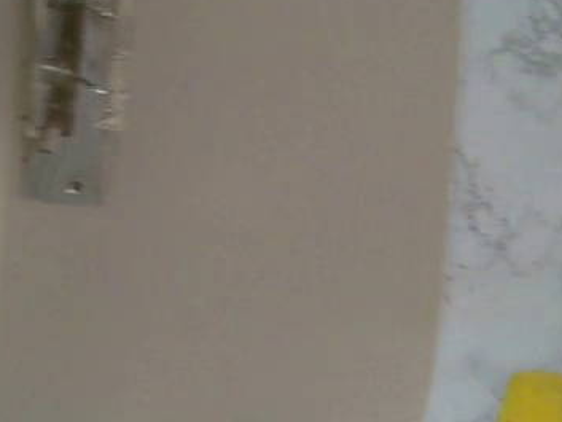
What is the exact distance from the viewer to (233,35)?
0.245 meters

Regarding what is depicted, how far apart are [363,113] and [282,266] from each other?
0.085 metres

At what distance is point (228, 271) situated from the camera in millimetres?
249

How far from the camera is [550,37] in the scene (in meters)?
0.418

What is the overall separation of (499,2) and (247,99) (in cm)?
20.2

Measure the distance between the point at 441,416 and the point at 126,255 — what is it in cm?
22.1

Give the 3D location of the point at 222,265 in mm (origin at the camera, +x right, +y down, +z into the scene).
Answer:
(-24, 21, 246)

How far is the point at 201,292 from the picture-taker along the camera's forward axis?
0.787 feet

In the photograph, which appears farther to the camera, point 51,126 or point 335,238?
point 335,238

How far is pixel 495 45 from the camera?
0.375 m

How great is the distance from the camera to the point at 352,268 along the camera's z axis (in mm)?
299

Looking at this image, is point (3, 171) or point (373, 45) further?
point (373, 45)

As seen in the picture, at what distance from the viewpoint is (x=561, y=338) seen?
44.6 cm

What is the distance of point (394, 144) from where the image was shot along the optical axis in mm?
316

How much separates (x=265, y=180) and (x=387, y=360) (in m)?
0.121

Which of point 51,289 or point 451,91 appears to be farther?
point 451,91

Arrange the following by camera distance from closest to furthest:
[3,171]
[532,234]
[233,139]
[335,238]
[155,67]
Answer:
[3,171] < [155,67] < [233,139] < [335,238] < [532,234]

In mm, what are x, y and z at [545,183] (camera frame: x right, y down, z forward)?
(169, -18, 421)

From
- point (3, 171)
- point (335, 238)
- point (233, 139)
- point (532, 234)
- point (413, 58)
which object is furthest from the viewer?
point (532, 234)

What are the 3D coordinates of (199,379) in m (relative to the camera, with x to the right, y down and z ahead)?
(-0.032, 0.066, 0.241)

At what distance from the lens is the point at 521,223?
0.402 metres

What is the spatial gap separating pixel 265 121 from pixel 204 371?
104 mm

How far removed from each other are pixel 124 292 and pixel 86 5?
98mm
